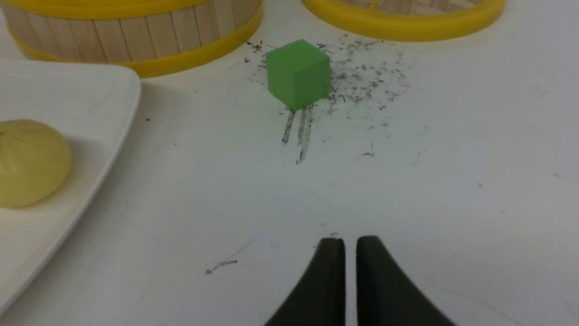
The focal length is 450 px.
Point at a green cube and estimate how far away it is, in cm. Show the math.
Pixel: (297, 63)
Opposite edges: (268, 86), (329, 62)
Size in the image = √((329 − 268)² + (86 − 62)²) = 66 px
Physical size ≈ 5.0 cm
Depth = focal length × physical size / size in the image = 450 × 5.0 / 66 = 34.1 cm
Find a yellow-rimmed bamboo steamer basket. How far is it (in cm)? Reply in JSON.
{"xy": [154, 18], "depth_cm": 33.2}
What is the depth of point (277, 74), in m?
0.330
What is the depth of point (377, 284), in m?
0.089
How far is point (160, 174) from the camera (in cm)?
28.5
